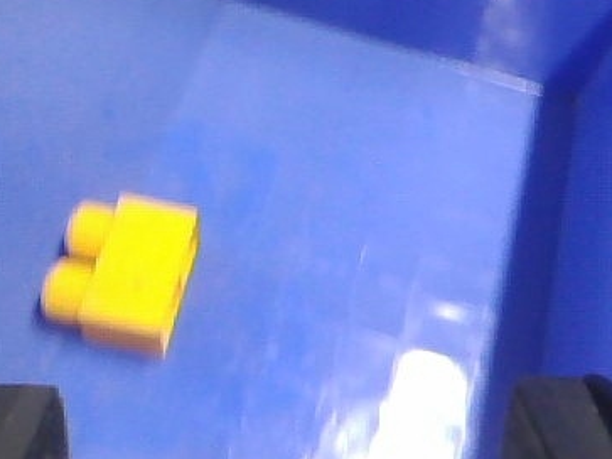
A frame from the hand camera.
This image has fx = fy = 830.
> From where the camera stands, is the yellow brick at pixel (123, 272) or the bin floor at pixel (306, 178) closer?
The yellow brick.
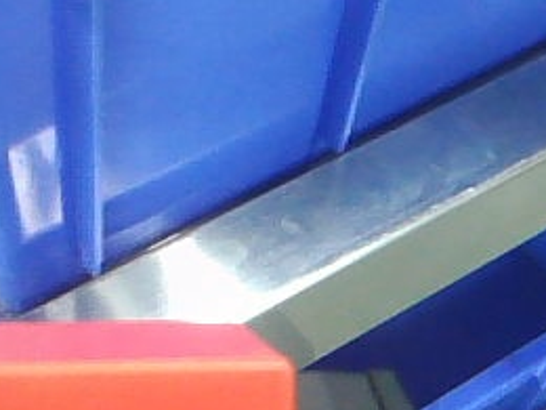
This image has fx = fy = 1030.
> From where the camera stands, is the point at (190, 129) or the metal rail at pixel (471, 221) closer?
The point at (190, 129).
